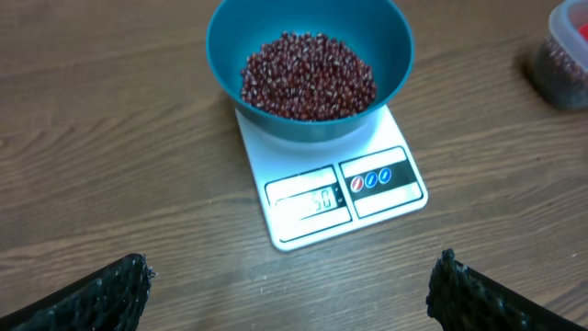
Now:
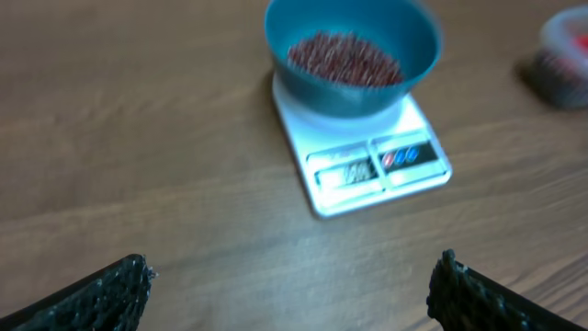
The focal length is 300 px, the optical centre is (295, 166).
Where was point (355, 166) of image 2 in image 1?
[319, 194]
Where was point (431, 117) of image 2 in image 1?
[413, 125]
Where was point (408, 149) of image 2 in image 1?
[380, 171]
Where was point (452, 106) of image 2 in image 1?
[439, 111]
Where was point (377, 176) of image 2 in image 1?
[344, 203]
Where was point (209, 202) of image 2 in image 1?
[162, 236]
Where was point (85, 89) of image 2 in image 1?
[35, 107]
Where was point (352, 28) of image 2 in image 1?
[321, 30]
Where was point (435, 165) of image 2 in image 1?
[411, 189]
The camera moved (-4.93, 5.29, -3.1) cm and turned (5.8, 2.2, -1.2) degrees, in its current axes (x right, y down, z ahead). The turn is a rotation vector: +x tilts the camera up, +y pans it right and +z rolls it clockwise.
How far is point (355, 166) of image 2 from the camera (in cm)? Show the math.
Same point in image 1: (319, 194)
Lens distortion: small
Without the rotation = (319, 194) rotated by (-5.8, -2.2, 1.2) degrees = (307, 225)
Disparity in y = 225 - 166 = 59 px
Pixels from centre = 225 - 166 = 59 px
Depth = (focal length * move down - pixels from centre * move ahead) / disparity = (300 * 5.29 - 59 * (-3.1)) / 59 = (1587 - (-182.9)) / 59 = 1769.9 / 59 = 30.0 cm
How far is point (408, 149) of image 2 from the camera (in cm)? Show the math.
Same point in image 1: (380, 171)
Lens distortion: small
Without the rotation = (380, 171) rotated by (-5.8, -2.2, 1.2) degrees = (368, 203)
Disparity in y = 203 - 149 = 54 px
Pixels from centre = 203 - 166 = 37 px
Depth = (focal length * move down - pixels from centre * move ahead) / disparity = (300 * 5.29 - 37 * (-3.1)) / 54 = (1587 - (-114.7)) / 54 = 1701.7 / 54 = 31.5 cm
